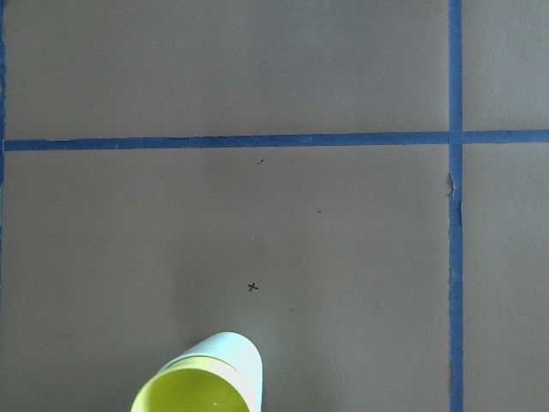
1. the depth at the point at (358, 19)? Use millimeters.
330 millimeters
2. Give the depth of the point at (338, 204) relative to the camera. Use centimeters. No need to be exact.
33 centimeters
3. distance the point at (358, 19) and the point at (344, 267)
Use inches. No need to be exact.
8 inches
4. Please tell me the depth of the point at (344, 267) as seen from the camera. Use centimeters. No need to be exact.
33 centimeters
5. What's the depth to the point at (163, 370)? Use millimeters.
242 millimeters
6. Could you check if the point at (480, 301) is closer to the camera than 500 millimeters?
yep
